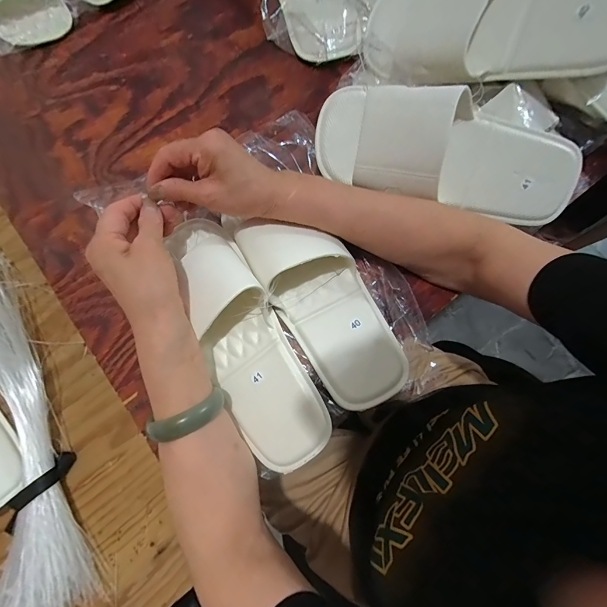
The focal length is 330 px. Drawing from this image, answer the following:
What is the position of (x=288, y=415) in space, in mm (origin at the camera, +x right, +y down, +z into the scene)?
(-14, 106, 308)

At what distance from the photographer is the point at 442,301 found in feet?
1.190

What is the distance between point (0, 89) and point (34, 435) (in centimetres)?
44.0

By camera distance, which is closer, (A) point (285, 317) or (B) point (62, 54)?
(A) point (285, 317)

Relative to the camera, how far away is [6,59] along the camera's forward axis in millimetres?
435

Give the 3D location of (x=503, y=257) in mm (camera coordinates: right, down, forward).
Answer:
(176, -41, 286)

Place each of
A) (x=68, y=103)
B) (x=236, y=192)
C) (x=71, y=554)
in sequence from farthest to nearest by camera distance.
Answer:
(x=68, y=103) > (x=71, y=554) > (x=236, y=192)

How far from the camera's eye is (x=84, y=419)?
1.243 ft

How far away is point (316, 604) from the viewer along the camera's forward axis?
0.230 meters

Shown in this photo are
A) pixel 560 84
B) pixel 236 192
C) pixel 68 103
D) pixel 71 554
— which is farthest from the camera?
pixel 68 103

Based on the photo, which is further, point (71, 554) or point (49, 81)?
point (49, 81)

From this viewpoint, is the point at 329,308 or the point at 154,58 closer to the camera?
the point at 329,308

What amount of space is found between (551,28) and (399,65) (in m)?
0.234

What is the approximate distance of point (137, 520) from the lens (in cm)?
35.5

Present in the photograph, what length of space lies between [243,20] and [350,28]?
156mm

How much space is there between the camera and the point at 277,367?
0.318 metres

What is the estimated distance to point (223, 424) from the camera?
292 mm

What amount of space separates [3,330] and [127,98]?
0.322 meters

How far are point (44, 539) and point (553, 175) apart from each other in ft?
2.115

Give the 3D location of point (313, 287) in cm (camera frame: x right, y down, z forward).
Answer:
(1.1, -1.7, 35.1)

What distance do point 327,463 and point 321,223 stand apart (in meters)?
0.356

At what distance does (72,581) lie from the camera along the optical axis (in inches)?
12.72

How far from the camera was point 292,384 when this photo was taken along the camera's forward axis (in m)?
0.312
